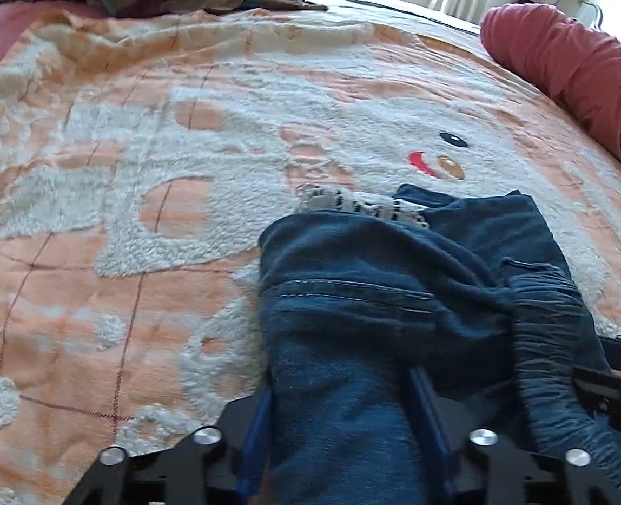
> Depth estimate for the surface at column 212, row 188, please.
205 mm
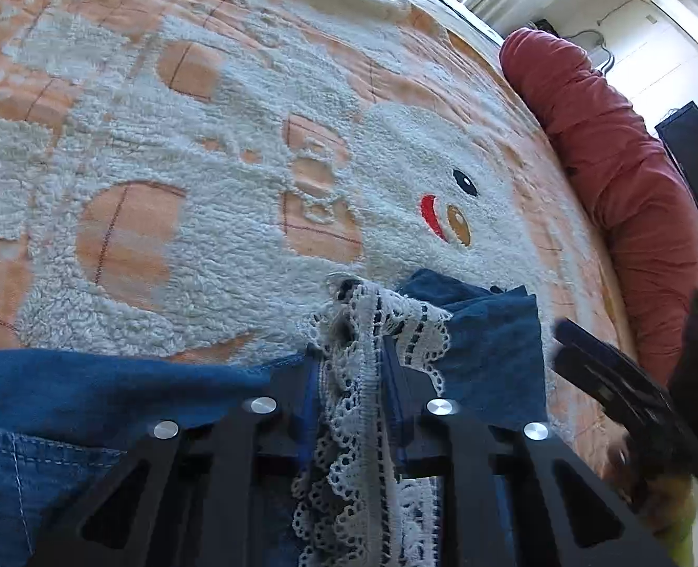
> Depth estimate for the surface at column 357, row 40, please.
275 mm
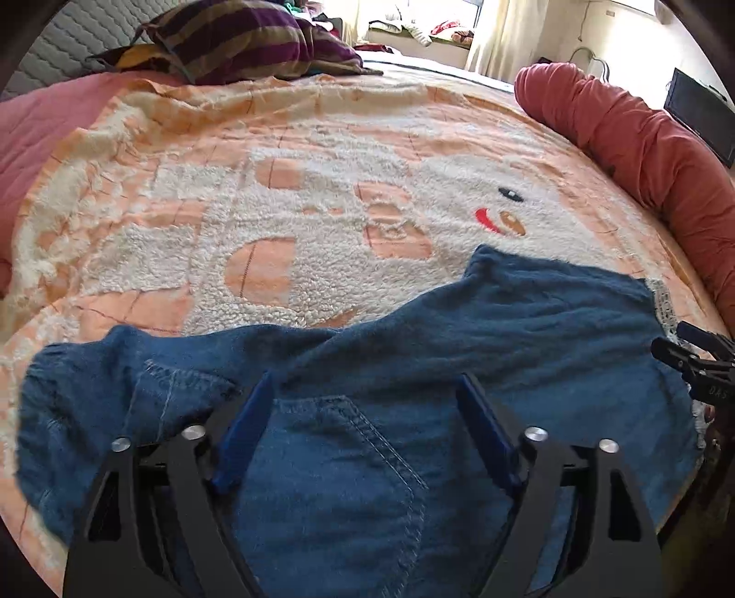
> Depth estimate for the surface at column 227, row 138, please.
279 mm
